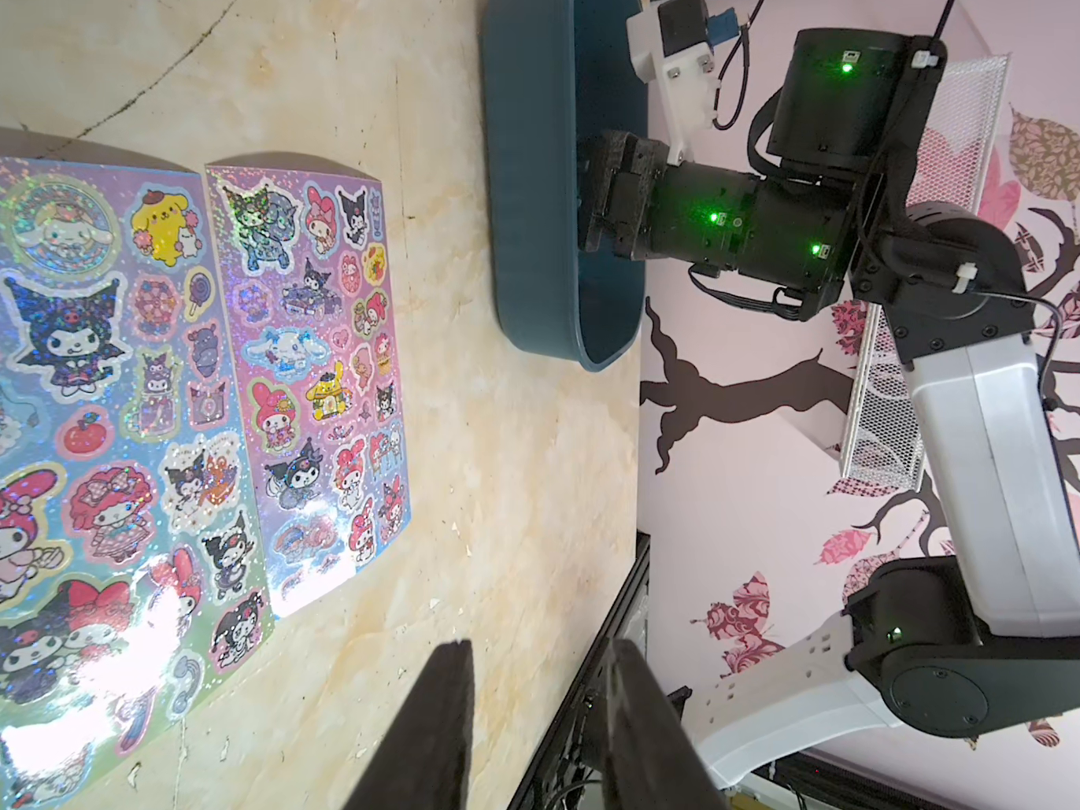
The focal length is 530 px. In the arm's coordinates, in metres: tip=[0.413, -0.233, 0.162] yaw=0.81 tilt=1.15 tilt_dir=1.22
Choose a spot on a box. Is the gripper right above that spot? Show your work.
Box: pixel (529, 168)
Where the gripper would land: (109, 537)
Error right in the image ≈ 0.202 m
Error up in the image ≈ 0.141 m
Image right, in the arm's axes = (cos(yaw), sin(yaw)) = (cos(0.81), sin(0.81)) = (0.689, 0.724)
Image up, in the arm's axes = (-sin(yaw), cos(yaw)) = (-0.724, 0.689)
Move = error right · image right + error up · image up = 0.202 · (0.689, 0.724) + 0.141 · (-0.724, 0.689) = (0.037, 0.243) m
Goal = tip + move = (0.413, -0.233) + (0.037, 0.243) = (0.450, 0.010) m
Length of the move = √(0.037² + 0.243²) = 0.246 m
Lined up (within 0.02 m)? 0.246 ≥ 0.02, so no
